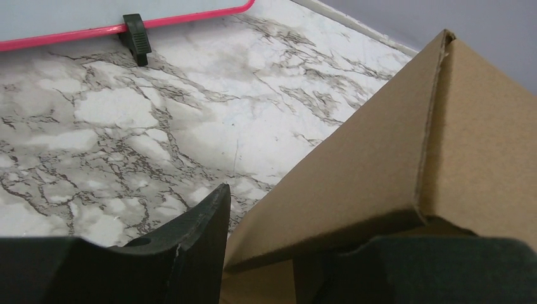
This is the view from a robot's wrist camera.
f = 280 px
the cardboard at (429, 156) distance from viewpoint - 61 mm.
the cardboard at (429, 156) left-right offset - 42 mm to the right.
